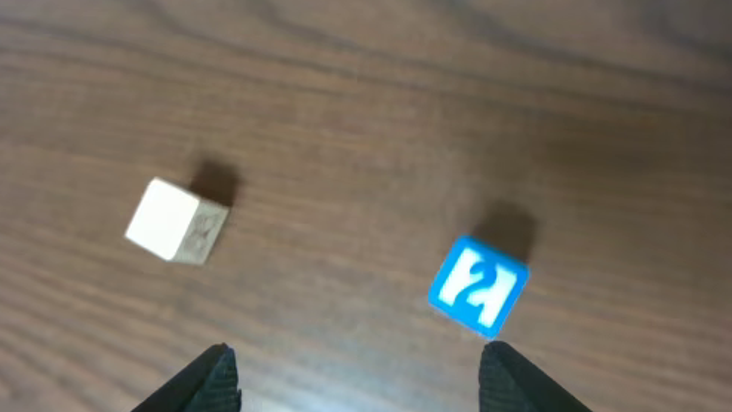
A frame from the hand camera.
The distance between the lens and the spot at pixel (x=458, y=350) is 20.9 cm.
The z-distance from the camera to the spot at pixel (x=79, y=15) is 29.3 cm.
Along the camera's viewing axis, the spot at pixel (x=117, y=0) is 28.8 cm out.
